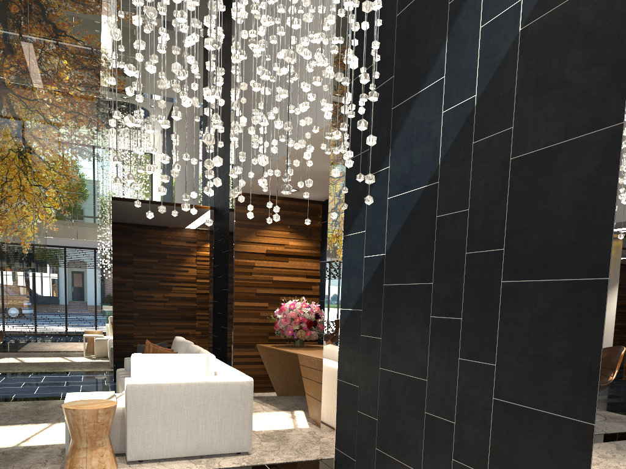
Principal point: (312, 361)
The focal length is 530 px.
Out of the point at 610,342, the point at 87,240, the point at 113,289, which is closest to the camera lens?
the point at 610,342

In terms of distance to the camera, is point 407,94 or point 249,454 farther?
point 249,454

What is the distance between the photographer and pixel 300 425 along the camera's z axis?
573 centimetres

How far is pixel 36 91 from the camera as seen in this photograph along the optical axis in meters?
6.55

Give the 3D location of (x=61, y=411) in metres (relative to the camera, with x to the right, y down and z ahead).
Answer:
(-2.87, 0.58, 6.02)

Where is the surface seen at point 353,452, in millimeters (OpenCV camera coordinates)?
(300, 689, 3949)

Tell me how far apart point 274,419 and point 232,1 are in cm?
570

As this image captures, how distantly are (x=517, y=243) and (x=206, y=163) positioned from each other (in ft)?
4.60

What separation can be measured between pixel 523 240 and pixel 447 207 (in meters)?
0.62

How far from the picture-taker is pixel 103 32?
22.1 ft

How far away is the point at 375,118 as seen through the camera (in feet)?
11.7

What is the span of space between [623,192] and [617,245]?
19 cm

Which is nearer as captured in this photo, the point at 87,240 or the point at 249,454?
the point at 249,454

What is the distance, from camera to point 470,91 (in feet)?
8.76

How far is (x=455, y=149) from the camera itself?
2.79 metres

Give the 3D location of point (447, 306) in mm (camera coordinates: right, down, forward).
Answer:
(732, -294, 2864)

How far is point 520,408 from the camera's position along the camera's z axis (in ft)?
7.81

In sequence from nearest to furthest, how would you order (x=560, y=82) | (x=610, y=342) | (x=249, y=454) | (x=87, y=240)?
(x=610, y=342) → (x=560, y=82) → (x=249, y=454) → (x=87, y=240)

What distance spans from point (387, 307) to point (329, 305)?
0.93 meters

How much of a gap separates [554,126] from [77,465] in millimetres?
3672

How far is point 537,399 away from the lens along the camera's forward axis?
2.29 metres

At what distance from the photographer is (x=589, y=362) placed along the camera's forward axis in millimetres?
2047

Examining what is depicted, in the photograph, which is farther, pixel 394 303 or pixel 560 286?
pixel 394 303
